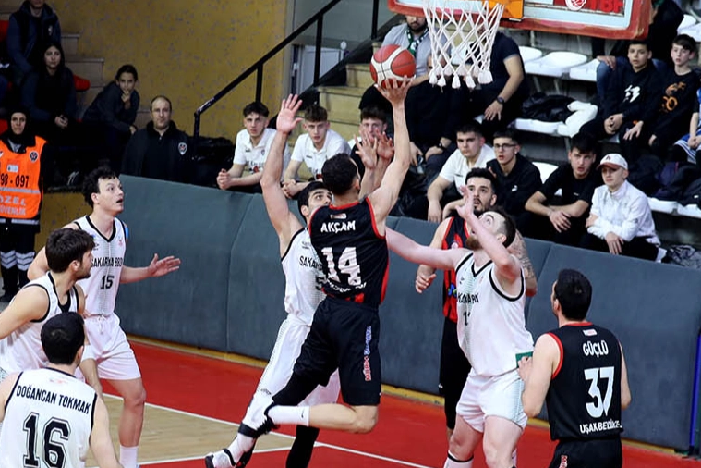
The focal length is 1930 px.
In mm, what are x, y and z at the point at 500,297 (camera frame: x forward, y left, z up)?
(11452, -891, -377)

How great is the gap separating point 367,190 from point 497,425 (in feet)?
8.23

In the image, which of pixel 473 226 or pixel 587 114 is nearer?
pixel 473 226

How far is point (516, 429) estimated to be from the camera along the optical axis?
36.8 feet

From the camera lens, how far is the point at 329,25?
2349cm

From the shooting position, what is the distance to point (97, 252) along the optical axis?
12078 millimetres

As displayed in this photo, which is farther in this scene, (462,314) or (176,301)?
(176,301)

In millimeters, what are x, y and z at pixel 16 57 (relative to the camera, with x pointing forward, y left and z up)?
(22380, 3855, 2029)

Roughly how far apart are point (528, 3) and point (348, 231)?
4259 mm

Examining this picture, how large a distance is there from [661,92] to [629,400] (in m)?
8.29

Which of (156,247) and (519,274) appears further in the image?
(156,247)

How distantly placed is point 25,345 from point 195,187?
7903 mm

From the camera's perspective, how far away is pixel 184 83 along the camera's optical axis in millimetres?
24267

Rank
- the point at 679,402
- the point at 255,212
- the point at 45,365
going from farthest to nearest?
the point at 255,212
the point at 679,402
the point at 45,365

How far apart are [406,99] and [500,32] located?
1.13 meters

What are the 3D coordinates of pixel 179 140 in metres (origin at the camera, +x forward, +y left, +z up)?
(19.55, 1.73, 0.95)

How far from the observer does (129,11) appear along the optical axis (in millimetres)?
24786

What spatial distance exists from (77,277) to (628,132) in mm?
8889

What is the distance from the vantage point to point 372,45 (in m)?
21.4

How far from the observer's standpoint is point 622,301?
50.6 feet

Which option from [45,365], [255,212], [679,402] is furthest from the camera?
[255,212]

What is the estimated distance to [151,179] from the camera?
1910 cm

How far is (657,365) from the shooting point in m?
15.2
